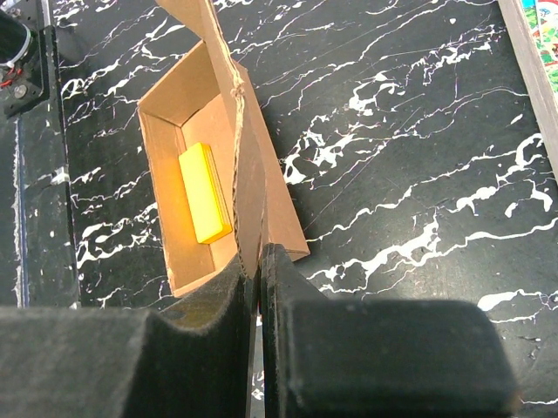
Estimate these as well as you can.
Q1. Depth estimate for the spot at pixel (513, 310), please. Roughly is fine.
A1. About 22 centimetres

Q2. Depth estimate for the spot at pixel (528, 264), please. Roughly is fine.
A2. About 22 centimetres

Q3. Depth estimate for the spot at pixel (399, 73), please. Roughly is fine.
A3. About 29 centimetres

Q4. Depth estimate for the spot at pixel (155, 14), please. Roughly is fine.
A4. About 41 centimetres

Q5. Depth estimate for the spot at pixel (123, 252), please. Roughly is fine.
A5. About 33 centimetres

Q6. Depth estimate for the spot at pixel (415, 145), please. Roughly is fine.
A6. About 27 centimetres

